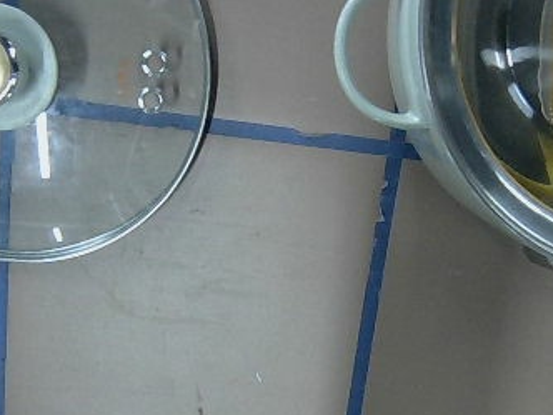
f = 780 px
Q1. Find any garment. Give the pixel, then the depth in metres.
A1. No garment in view, so I can't say.

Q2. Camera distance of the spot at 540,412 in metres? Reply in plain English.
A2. The spot at 540,412 is at a depth of 0.502 meters.

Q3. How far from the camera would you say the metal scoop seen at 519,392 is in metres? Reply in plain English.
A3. There isn't a metal scoop in this view.

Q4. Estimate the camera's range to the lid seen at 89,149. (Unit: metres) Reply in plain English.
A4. The lid seen at 89,149 lies at roughly 0.492 meters from the camera.

